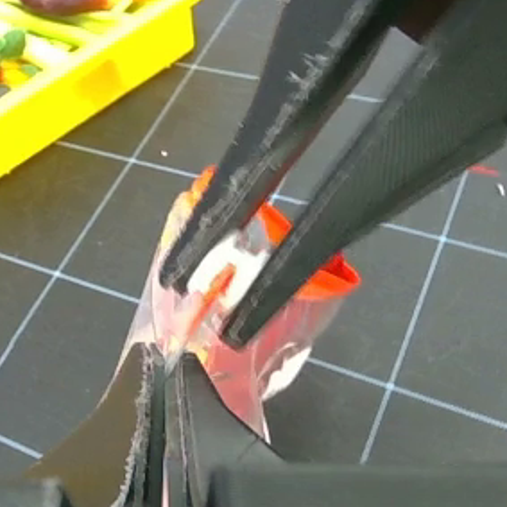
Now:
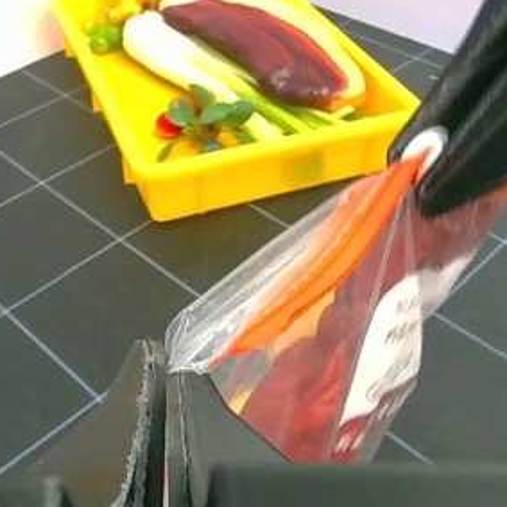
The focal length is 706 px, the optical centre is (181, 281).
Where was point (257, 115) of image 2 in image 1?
[34, 39]
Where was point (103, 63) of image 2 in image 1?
out of view
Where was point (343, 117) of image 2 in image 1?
[124, 10]
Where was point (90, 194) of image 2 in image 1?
out of view
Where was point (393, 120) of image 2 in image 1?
out of view
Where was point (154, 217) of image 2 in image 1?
out of view
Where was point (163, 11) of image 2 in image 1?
out of view
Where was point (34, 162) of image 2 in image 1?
out of view
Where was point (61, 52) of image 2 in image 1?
out of view
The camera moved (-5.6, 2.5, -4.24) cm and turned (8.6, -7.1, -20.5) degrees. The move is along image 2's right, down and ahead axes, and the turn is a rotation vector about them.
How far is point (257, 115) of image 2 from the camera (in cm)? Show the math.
Same point in image 1: (34, 39)
Lens distortion: small
Without the rotation = (34, 39) rotated by (-8.6, 7.1, 20.5) degrees = (196, 134)
Shift in x = 196 − 257 = -61 px
Pixels from centre = 196 − 181 = 15 px
Depth = (focal length × move right − pixels from centre × move ahead) / shift = (706 × (-5.6) − 15 × (-4.24)) / (-61) = (-3953.6 − (-63.6)) / (-61) = -3890 / (-61) = 63.8 cm
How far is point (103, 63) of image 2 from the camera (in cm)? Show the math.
Same point in image 1: out of view, so can't triangulate
Estimated depth ≈ 76.1 cm
